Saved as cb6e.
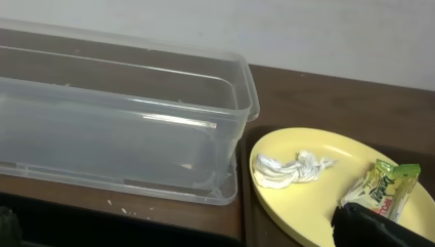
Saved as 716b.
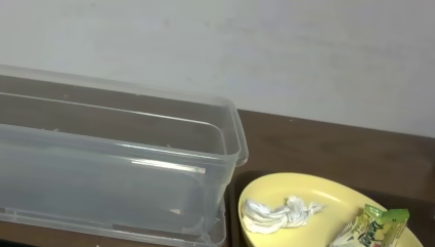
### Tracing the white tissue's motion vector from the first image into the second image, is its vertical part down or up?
Down

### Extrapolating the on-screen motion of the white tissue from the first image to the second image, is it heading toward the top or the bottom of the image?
The bottom

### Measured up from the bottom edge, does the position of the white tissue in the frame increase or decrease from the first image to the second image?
Decrease

